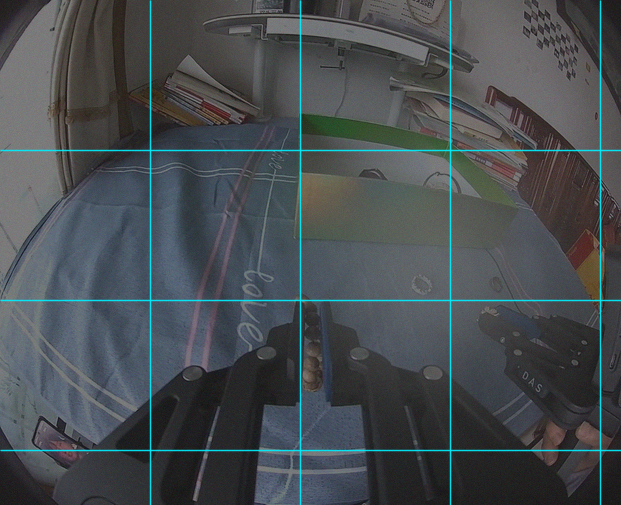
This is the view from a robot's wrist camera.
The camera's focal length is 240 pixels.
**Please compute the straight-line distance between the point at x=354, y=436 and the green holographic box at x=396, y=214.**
I get 7.4 in.

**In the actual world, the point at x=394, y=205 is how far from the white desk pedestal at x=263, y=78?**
approx 18.9 in

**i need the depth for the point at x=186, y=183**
Looks like 11.2 in.

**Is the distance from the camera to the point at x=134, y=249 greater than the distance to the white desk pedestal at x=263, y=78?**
No

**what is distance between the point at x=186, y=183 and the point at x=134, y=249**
I'd say 4.8 in.

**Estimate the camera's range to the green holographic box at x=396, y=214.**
About 8.5 in from the camera.

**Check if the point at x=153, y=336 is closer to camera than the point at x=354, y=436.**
No

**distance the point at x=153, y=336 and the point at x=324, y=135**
Straight line: 13.8 in.

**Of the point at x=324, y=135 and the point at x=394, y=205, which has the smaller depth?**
I'd say the point at x=394, y=205.

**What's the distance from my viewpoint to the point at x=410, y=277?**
Its depth is about 8.5 in.

